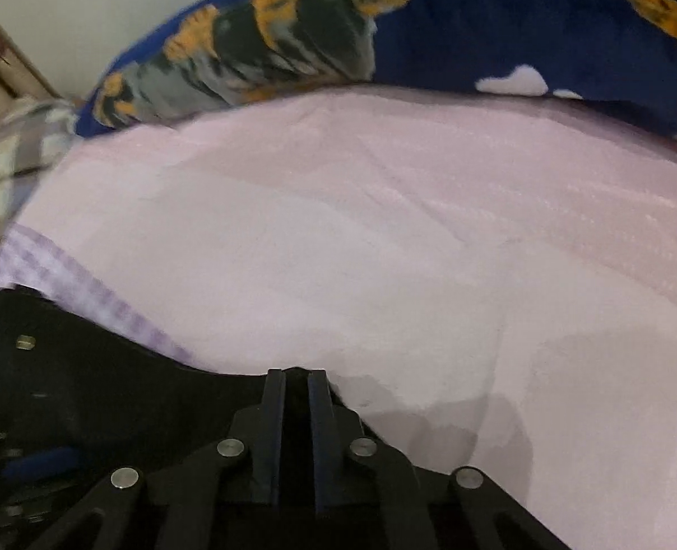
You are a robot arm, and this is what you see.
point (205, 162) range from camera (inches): 9.9
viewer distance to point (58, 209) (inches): 12.6
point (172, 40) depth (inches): 9.7
